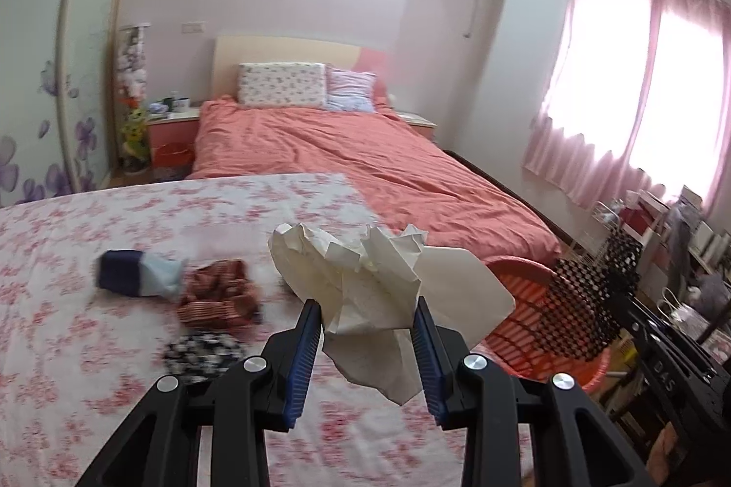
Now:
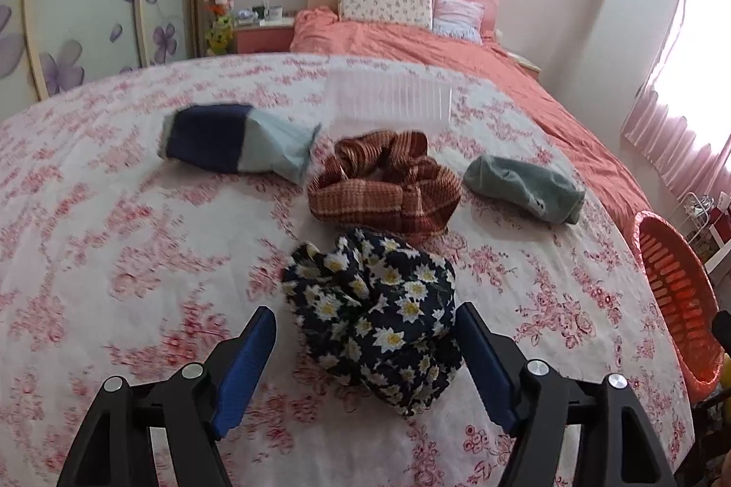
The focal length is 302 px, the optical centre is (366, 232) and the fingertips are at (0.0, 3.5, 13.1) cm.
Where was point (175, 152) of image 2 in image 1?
[104, 285]
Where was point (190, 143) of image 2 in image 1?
[112, 279]
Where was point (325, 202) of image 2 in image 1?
[183, 315]
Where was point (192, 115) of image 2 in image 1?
[110, 259]
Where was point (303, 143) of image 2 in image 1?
[175, 275]
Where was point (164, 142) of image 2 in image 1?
[97, 278]
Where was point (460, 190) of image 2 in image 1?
[257, 299]
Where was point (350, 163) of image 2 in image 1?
[197, 287]
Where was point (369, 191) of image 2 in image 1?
[203, 307]
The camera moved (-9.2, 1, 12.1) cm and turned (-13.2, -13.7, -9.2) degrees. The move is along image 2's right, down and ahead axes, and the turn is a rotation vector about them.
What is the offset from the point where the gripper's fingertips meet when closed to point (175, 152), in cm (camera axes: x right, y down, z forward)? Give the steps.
Match in image 1: (104, 285)
Lens distortion: too large to triangulate
Estimated depth ≈ 17.4 cm
Right of the camera ≈ -13.3 cm
Down from the camera ≈ -5.5 cm
Offset = (right, down, depth) − fingertips = (-13.3, -5.5, 17.4) − (0.0, 3.5, 13.1) = (-13.3, -9.0, 4.3) cm
Is that point where the fingertips would close? no
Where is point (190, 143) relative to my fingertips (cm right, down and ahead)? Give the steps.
Match in image 1: (112, 279)
Lens distortion: too large to triangulate
Estimated depth ≈ 17.6 cm
Right of the camera ≈ -12.1 cm
Down from the camera ≈ -6.1 cm
Offset = (right, down, depth) − fingertips = (-12.1, -6.1, 17.6) − (0.0, 3.5, 13.1) = (-12.1, -9.6, 4.5) cm
Is that point where the fingertips would close? no
